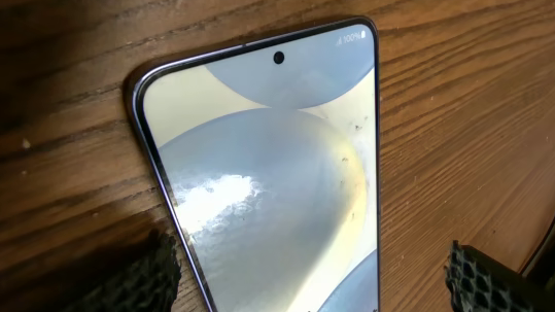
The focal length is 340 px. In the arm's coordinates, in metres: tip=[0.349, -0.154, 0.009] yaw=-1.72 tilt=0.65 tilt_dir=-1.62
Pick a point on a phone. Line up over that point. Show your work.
Phone: pixel (254, 113)
Spot straight below the gripper: (269, 218)
Error right in the picture ~ -0.003 m
Error up in the picture ~ 0.037 m
Picture right, in the arm's axes = (cos(yaw), sin(yaw)) = (cos(-1.72), sin(-1.72)) = (-0.149, -0.989)
Picture up, in the arm's axes = (-sin(yaw), cos(yaw)) = (0.989, -0.149)
Move = error right * picture right + error up * picture up = -0.003 * (-0.149, -0.989) + 0.037 * (0.989, -0.149) = (0.037, -0.003) m
Goal = tip + move = (0.349, -0.154) + (0.037, -0.003) = (0.386, -0.157) m
Distance to move = sqrt(0.037**2 + (-0.003)**2) = 0.037 m
Lined up before moving (within 0.02 m)? 0.037 >= 0.02, so no
